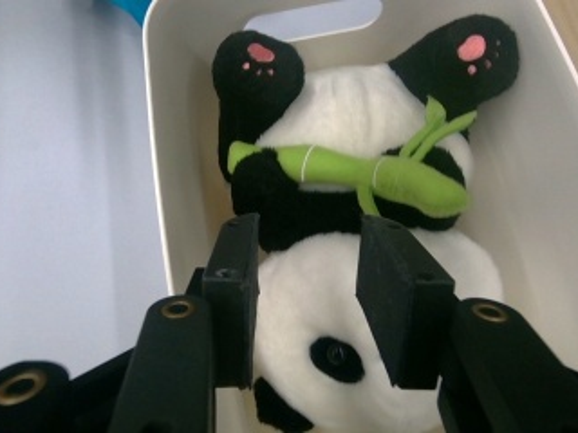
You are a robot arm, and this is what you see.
the point at (300, 224) camera depth:
20cm.
distance camera to the point at (367, 356):
18cm.
viewer distance to the point at (571, 22):
35cm.
camera depth of the point at (434, 51):
20cm.
the point at (31, 235) camera depth:
30cm.
estimated depth of the point at (82, 147):
32cm.
distance from camera to the point at (27, 35):
35cm.
measured distance the point at (571, 22) to the point at (27, 35):
49cm.
